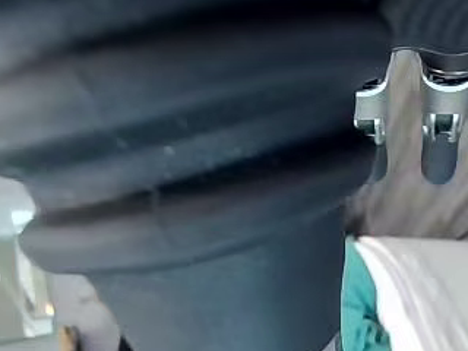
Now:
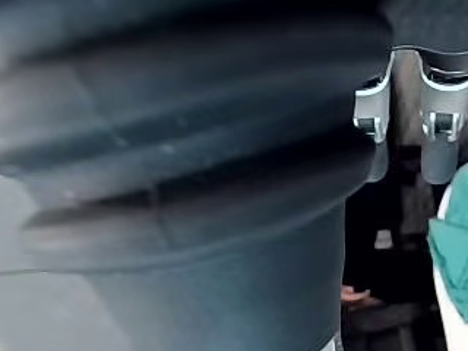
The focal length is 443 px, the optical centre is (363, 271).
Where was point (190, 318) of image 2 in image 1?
on the gripper
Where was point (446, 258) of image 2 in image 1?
hidden
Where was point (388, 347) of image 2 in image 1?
out of view
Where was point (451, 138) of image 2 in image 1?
on the gripper
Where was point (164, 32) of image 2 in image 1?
on the gripper
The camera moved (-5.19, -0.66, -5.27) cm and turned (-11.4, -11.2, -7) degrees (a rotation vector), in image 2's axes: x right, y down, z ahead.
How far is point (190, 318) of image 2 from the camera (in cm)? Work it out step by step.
In image 1: it moves with the camera, so can't triangulate
Depth by eye ≈ 6.9 cm
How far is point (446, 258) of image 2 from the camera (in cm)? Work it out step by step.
In image 1: hidden, so can't triangulate
Depth by eye ≈ 79.9 cm
